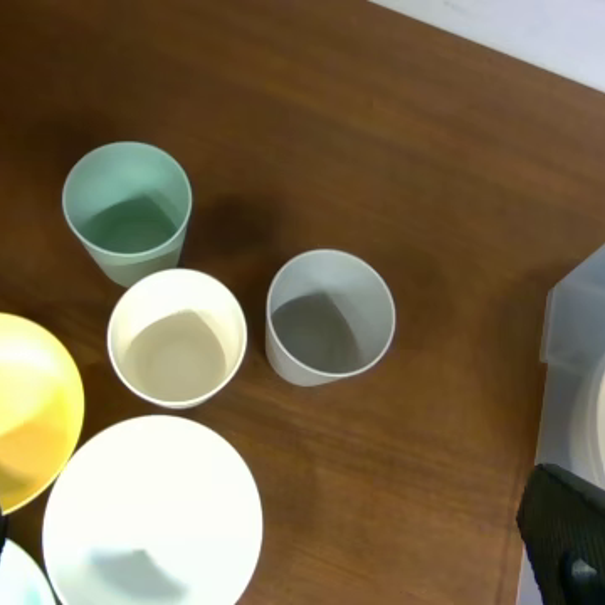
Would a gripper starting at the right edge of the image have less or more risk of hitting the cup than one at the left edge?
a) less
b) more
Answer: a) less
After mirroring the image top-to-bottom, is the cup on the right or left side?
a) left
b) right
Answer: a) left
